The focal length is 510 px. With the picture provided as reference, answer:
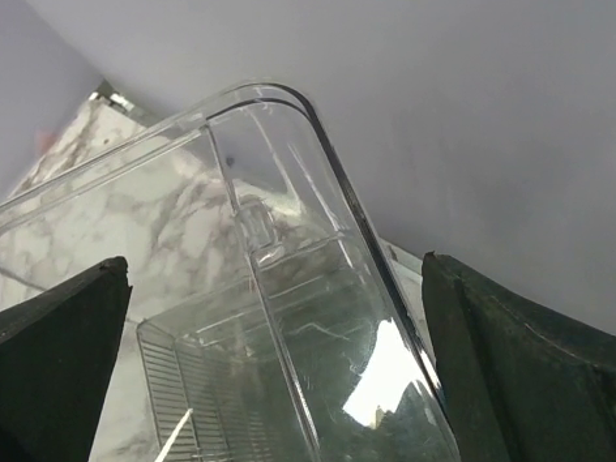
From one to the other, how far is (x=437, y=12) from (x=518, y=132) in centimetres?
8.0

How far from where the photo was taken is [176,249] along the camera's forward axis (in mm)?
561

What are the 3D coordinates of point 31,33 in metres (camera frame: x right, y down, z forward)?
(-0.334, -0.239, 0.593)

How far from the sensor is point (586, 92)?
0.211m

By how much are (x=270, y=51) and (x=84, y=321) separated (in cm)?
26.4

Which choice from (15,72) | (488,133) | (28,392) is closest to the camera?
(28,392)

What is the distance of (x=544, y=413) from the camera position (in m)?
0.081

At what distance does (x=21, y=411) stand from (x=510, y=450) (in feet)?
0.288

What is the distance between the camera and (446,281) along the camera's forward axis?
12.9cm

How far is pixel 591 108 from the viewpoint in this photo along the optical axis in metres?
0.218

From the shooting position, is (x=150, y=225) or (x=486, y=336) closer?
(x=486, y=336)

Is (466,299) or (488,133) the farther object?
(488,133)

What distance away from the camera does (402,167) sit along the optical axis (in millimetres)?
370

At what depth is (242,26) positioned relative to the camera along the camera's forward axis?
0.331m

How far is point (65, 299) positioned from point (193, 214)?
1.538ft

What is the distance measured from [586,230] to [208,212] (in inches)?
15.06

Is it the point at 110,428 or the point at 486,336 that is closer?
the point at 486,336

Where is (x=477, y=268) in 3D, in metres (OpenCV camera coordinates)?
(0.148, 0.032, 0.452)

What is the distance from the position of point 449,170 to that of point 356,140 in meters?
0.075

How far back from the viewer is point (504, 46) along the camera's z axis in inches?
8.47

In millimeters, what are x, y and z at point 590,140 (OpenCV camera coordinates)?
(130, -42, 235)

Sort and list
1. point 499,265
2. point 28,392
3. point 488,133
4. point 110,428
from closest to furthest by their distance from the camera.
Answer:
1. point 28,392
2. point 488,133
3. point 499,265
4. point 110,428

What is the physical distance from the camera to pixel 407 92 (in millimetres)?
285
